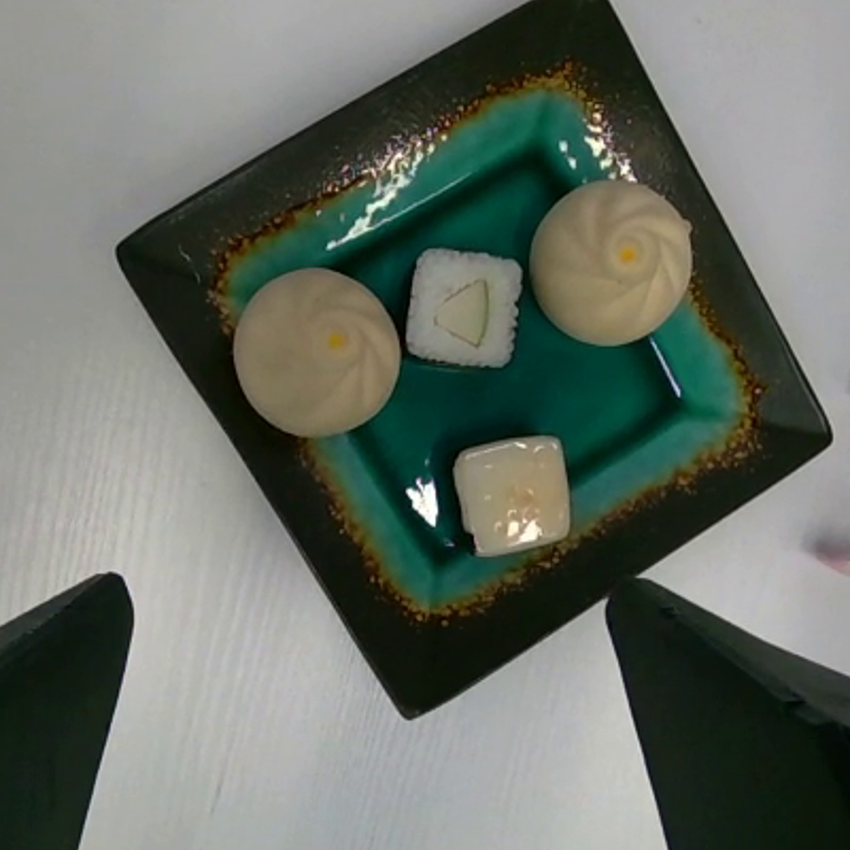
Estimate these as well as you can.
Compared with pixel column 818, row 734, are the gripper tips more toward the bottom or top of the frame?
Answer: top
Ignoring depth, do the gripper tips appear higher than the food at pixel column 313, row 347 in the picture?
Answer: nope
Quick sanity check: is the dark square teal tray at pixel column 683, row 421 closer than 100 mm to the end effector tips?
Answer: nope
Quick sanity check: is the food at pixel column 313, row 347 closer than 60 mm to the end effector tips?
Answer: nope
